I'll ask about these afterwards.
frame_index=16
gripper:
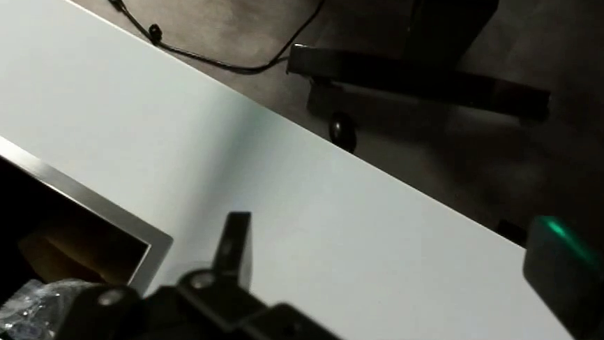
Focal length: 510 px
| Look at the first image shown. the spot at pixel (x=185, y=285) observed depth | 11.3 centimetres. |
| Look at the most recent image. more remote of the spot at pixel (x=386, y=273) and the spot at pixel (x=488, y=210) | The spot at pixel (x=488, y=210). |
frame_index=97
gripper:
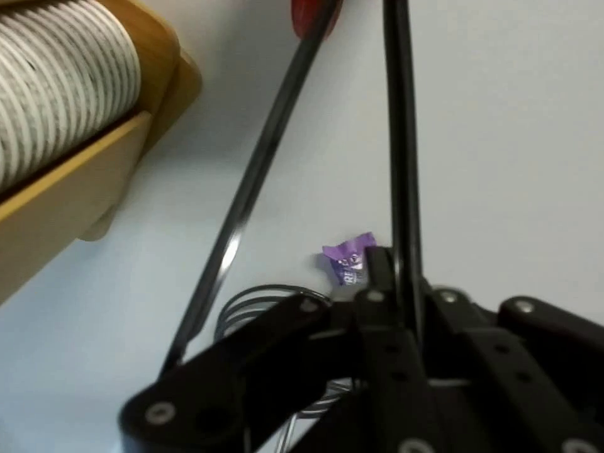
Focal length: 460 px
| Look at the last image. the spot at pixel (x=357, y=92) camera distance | 32.6 centimetres. |
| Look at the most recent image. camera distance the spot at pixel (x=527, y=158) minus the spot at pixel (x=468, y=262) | -5.3 centimetres. |
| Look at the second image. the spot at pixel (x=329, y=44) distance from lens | 31.3 centimetres. |
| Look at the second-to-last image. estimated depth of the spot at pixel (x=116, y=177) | 50.3 centimetres. |
